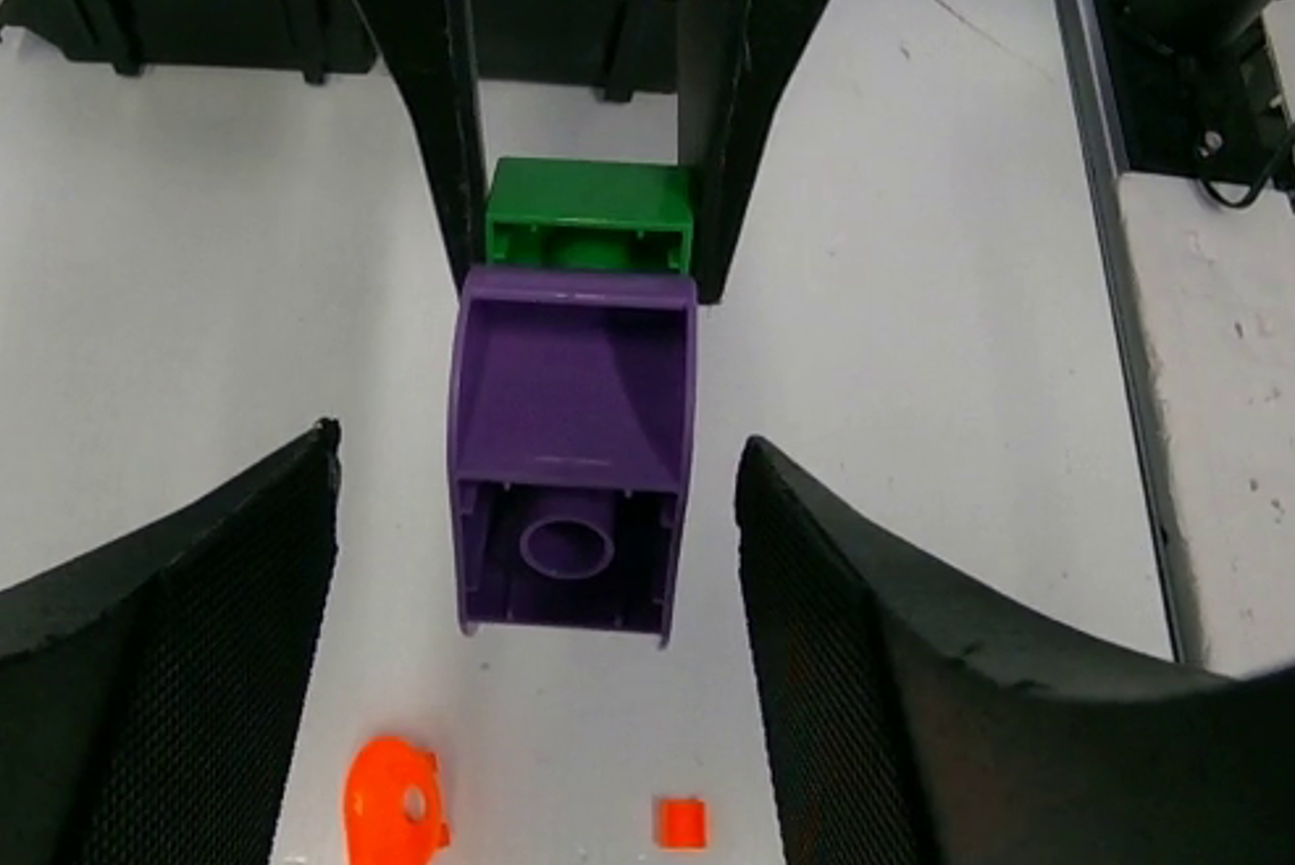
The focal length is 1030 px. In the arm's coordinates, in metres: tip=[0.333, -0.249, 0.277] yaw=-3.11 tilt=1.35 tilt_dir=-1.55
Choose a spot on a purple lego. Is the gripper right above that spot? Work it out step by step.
Purple lego: at (573, 364)
Going straight down, the gripper lands at: (533, 454)
Offset right in the picture ≈ 0.004 m
Offset up in the picture ≈ 0.007 m
Picture right, in the arm's axes = (cos(yaw), sin(yaw)) = (cos(-3.11), sin(-3.11)) = (-1.000, -0.032)
Picture up, in the arm's axes = (-sin(yaw), cos(yaw)) = (0.032, -1.000)
Move = offset right · picture right + offset up · picture up = 0.004 · (-1.000, -0.032) + 0.007 · (0.032, -1.000) = (-0.004, -0.007) m
Goal = tip + move = (0.333, -0.249) + (-0.004, -0.007) = (0.329, -0.256) m
Distance to move = √((-0.004)² + (-0.007)²) = 0.008 m
Lined up (within 0.02 m)? 0.008 < 0.02, so yes
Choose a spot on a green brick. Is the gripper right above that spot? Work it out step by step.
Green brick: at (563, 214)
Going straight down, the gripper lands at: (533, 454)
Offset right in the picture ≈ 0.002 m
Offset up in the picture ≈ 0.032 m
Picture right, in the arm's axes = (cos(yaw), sin(yaw)) = (cos(-3.11), sin(-3.11)) = (-1.000, -0.032)
Picture up, in the arm's axes = (-sin(yaw), cos(yaw)) = (0.032, -1.000)
Move = offset right · picture right + offset up · picture up = 0.002 · (-1.000, -0.032) + 0.032 · (0.032, -1.000) = (-0.001, -0.032) m
Goal = tip + move = (0.333, -0.249) + (-0.001, -0.032) = (0.332, -0.281) m
Distance to move = √((-0.001)² + (-0.032)²) = 0.032 m
Lined up (within 0.02 m)? 0.032 ≥ 0.02, so no
